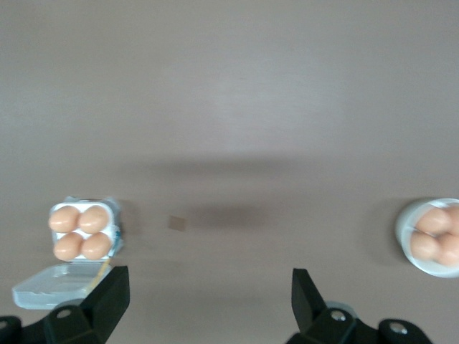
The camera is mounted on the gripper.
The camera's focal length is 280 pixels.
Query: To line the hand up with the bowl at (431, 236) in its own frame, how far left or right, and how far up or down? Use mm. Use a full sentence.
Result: To center the bowl at (431, 236) on the tool axis, the gripper moves 316 mm right and 66 mm down.
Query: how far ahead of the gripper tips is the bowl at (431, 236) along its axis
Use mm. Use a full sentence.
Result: To be level with the bowl at (431, 236), the gripper must still advance 243 mm.
